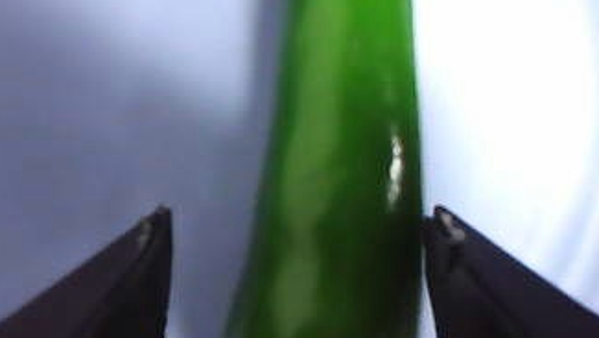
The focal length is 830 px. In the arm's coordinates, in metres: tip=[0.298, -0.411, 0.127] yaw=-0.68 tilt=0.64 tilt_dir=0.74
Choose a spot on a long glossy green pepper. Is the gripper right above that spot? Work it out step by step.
Long glossy green pepper: pixel (336, 139)
Spot straight below the gripper: (287, 248)
Gap right in the image ~ 0.009 m
Gap up in the image ~ 0.020 m
Image right, in the arm's axes = (cos(yaw), sin(yaw)) = (cos(-0.68), sin(-0.68)) = (0.778, -0.629)
Image up, in the arm's axes = (-sin(yaw), cos(yaw)) = (0.629, 0.778)
Move = gap right * image right + gap up * image up = 0.009 * (0.778, -0.629) + 0.020 * (0.629, 0.778) = (0.020, 0.010) m
New position = tip + move = (0.298, -0.411) + (0.020, 0.010) = (0.318, -0.401) m
Length of the move = sqrt(0.020**2 + 0.010**2) = 0.022 m
Lined up (within 0.02 m)? 0.022 >= 0.02, so no
